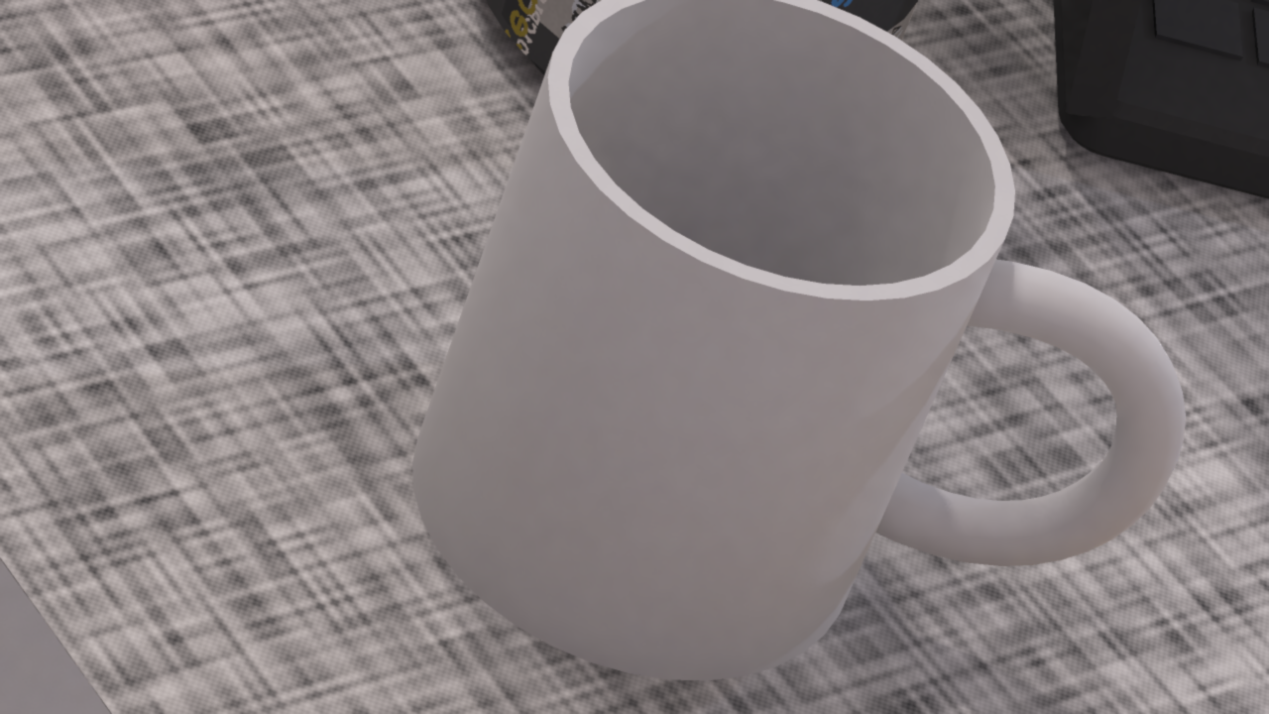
1. Would you say the mug at pixel (722,392) lies more than 35cm from where the camera is?
Yes
2. Checking: how far is the surface at (234,152) from my camera right now?
The depth is 77.3cm.
3. What's the distance from my viewpoint to the surface at (1130,398)?
69.9cm.
